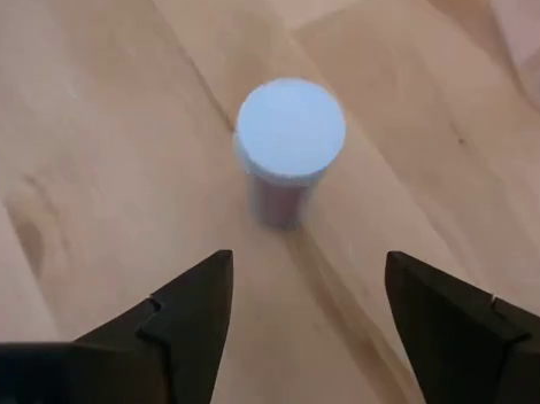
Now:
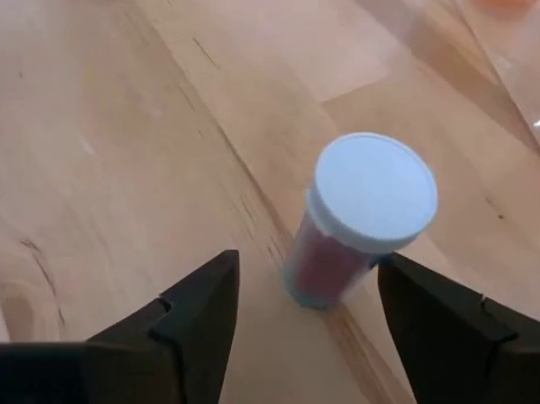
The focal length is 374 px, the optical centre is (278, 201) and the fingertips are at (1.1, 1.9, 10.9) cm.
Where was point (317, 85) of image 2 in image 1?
[290, 12]
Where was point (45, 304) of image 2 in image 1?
[51, 230]
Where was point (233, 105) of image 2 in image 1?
[205, 38]
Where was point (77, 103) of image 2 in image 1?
[59, 48]
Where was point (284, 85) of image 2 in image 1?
[256, 14]
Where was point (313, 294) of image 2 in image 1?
[270, 218]
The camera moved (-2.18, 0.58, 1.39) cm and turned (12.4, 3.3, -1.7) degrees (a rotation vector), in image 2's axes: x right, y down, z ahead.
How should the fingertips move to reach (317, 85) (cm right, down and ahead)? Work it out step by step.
Same point in image 1: (290, 12)
Lens distortion: small
Corrected for the turn = (290, 12) rotated by (-12.4, -3.3, 1.7) degrees = (272, 105)
Shift in x = 272 − 317 = -45 px
Pixels from centre = 272 − 278 = -6 px
Depth = (focal length × move right − pixels from centre × move ahead) ÷ shift = (374 × (-2.18) − (-6) × 1.39) ÷ (-45) = (-815.32 − (-8.34)) ÷ (-45) = -806.98 ÷ (-45) = 17.9 cm
Right of the camera = (x − centre x) × depth ÷ focal length = (317 − 278) × 17.9 ÷ 374 = 1.9 cm
Down from the camera = (y − centre y) × depth ÷ focal length = (85 − 201) × 17.9 ÷ 374 = -5.6 cm
Offset = (right, down, depth) − fingertips = (1.9, -5.6, 17.9) − (1.1, 1.9, 10.9) = (0.8, -7.5, 7.0) cm
If I closed now, would that point be between the fingertips? no
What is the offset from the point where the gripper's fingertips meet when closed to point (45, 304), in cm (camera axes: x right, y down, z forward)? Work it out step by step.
Same point in image 1: (51, 230)
Lens distortion: small
Corrected for the turn = (51, 230) rotated by (-12.4, -3.3, 1.7) degrees = (8, 309)
Shift in x = 8 − 45 = -37 px
Pixels from centre = 8 − 278 = -270 px
Depth = (focal length × move right − pixels from centre × move ahead) ÷ shift = (374 × (-2.18) − (-270) × 1.39) ÷ (-37) = (-815.32 − (-375.3)) ÷ (-37) = -440.02 ÷ (-37) = 11.9 cm
Right of the camera = (x − centre x) × depth ÷ focal length = (45 − 278) × 11.9 ÷ 374 = -7.4 cm
Down from the camera = (y − centre y) × depth ÷ focal length = (304 − 201) × 11.9 ÷ 374 = 3.3 cm
Offset = (right, down, depth) − fingertips = (-7.4, 3.3, 11.9) − (1.1, 1.9, 10.9) = (-8.5, 1.4, 1.0) cm
If I closed now, would that point be between the fingertips? no
